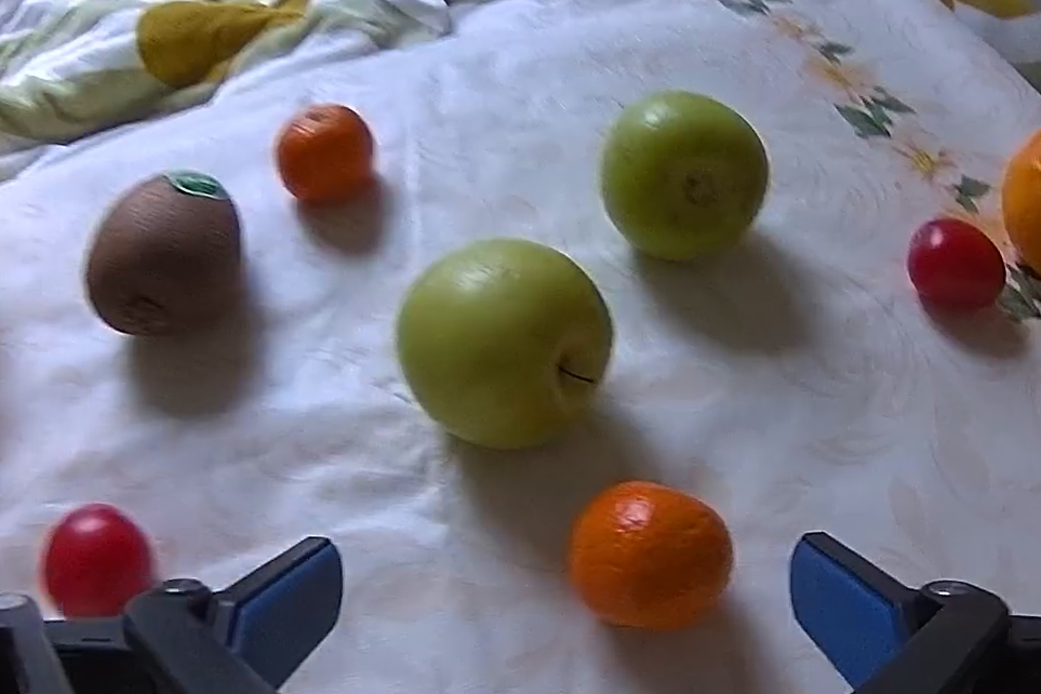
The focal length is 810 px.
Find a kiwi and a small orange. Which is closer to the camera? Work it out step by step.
Kiwi: at (168, 250), depth ≈ 21.2 cm
Small orange: at (649, 552), depth ≈ 16.7 cm
Compare the depths: 16.7 < 21.2
Answer: small orange
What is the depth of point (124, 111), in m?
0.595
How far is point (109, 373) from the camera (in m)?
0.226
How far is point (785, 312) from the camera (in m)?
0.241
